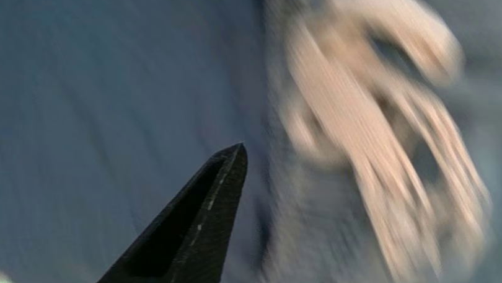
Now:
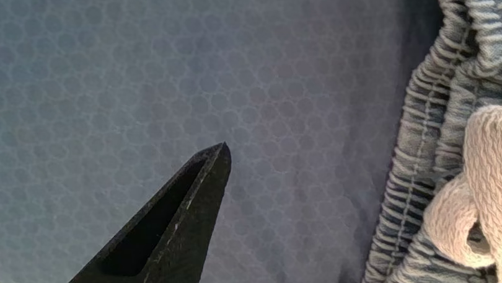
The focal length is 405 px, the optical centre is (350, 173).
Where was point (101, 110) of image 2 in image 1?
[39, 120]
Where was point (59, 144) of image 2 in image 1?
[14, 154]
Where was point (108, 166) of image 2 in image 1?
[54, 164]
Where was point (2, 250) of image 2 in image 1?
out of view
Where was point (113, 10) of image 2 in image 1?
[31, 45]
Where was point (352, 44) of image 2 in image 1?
[219, 29]
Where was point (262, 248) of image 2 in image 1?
hidden
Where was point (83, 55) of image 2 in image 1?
[16, 82]
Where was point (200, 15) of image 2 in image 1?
[96, 34]
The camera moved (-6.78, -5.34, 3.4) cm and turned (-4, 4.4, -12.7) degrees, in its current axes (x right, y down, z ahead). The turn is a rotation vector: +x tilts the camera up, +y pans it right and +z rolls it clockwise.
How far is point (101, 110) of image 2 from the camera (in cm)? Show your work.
Match in image 1: (39, 120)
Lens distortion: small
Corrected for the turn = (39, 120) rotated by (4, -4.4, 12.7) degrees = (5, 10)
Parallax in y = 10 − 110 = -100 px
Pixels from centre = 10 − 173 = -163 px
Depth = (focal length × move down − pixels from centre × move ahead) / parallax = (405 × (-5.34) − (-163) × 3.4) / (-100) = (-2162.7 − (-554.2)) / (-100) = -1608.5 / (-100) = 16.1 cm
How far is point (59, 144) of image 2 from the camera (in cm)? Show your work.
Match in image 1: (14, 154)
Lens distortion: small
Corrected for the turn = (14, 154) rotated by (4, -4.4, 12.7) degrees = (-30, 40)
Parallax in y = 40 − 144 = -104 px
Pixels from centre = 40 − 173 = -133 px
Depth = (focal length × move down − pixels from centre × move ahead) / parallax = (405 × (-5.34) − (-133) × 3.4) / (-104) = (-2162.7 − (-452.2)) / (-104) = -1710.5 / (-104) = 16.4 cm
